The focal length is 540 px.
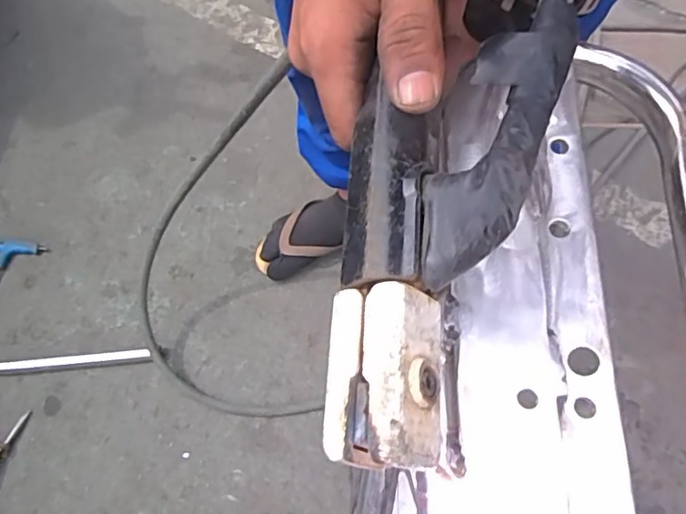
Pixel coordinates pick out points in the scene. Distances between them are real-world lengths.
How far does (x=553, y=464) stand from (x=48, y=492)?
0.679 meters

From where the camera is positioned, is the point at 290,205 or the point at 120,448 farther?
the point at 290,205

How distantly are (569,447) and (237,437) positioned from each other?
0.576 metres

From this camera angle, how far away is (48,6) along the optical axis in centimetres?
120.9

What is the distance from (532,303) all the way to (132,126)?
97.3 centimetres

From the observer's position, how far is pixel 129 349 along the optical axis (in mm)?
759

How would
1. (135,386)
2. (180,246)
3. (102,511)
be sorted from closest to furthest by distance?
1. (102,511)
2. (135,386)
3. (180,246)

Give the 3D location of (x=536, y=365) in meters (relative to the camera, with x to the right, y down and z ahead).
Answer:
(0.080, 0.046, 0.235)

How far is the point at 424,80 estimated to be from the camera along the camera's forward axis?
212 millimetres

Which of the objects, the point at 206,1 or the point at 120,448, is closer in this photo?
the point at 120,448

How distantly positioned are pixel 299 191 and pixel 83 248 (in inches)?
15.01

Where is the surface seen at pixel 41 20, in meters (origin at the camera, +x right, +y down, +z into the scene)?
(-0.676, -0.529, 1.184)

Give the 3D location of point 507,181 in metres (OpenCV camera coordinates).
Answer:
(0.052, -0.024, 0.184)

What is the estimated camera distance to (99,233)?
35.15 inches

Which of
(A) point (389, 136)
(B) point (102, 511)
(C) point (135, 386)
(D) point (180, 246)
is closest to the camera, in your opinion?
(A) point (389, 136)

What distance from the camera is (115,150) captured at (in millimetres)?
1002

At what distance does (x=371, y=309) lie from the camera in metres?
0.188

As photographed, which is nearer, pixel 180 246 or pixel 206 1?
pixel 180 246

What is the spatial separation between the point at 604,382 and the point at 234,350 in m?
0.628

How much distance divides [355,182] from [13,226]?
87.8 centimetres

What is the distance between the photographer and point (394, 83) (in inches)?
8.42

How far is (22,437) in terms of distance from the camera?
0.701 meters

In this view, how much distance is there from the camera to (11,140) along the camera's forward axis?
1.014 meters
